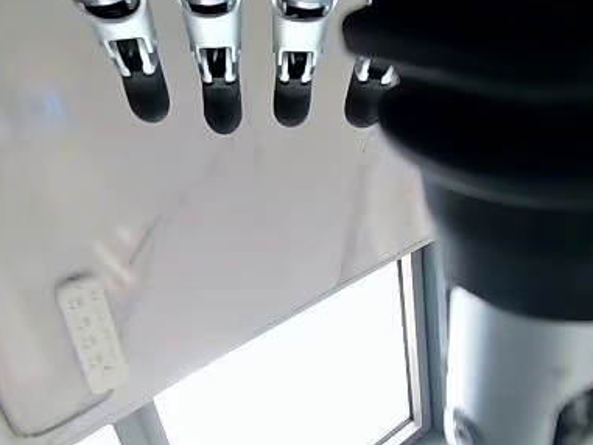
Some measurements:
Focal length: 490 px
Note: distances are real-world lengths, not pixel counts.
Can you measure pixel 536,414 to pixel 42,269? 73.8 centimetres
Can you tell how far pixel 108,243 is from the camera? 73.6 centimetres
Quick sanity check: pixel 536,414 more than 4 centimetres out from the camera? Yep
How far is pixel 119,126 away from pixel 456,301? 70.4 centimetres
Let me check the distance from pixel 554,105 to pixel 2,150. 70.9 centimetres
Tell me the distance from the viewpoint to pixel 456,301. 7.3 centimetres
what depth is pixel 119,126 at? 69.9 centimetres
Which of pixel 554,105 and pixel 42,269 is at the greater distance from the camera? Pixel 42,269
